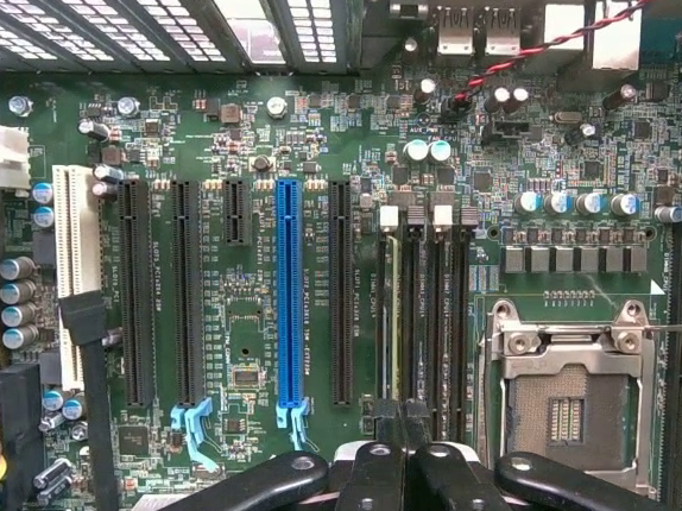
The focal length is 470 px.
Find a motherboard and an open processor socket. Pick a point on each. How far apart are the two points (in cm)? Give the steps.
Motherboard: at (245, 442), depth: about 19.6 cm
Open processor socket: at (570, 407), depth: about 19.7 cm
Gap in the image plane: about 13.8 cm
Depth gap = 19.7 - 19.6 = 0.1 cm
Straight-line distance = sqrt(gap in the image plane^2 + depth gap^2) = sqrt(13.8^2 + 0.1^2) = 13.8 cm
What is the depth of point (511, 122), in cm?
17.8
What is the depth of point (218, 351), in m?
0.19
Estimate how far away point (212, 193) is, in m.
0.19
